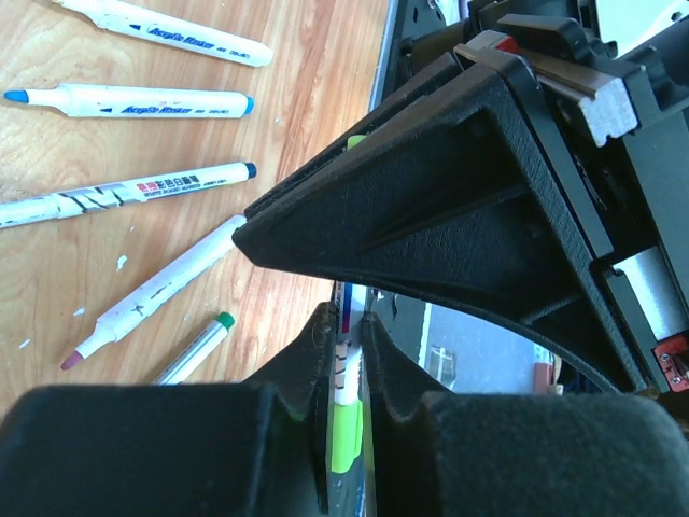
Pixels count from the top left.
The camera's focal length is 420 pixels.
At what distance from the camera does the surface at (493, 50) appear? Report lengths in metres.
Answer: It's roughly 0.089 m from the lens.
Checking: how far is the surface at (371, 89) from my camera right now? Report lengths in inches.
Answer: I'd say 13.3 in.
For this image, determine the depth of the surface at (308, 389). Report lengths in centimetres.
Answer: 7.4 cm, roughly.
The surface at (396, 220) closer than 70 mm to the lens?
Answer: No.
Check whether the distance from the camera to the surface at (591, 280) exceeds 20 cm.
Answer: No.
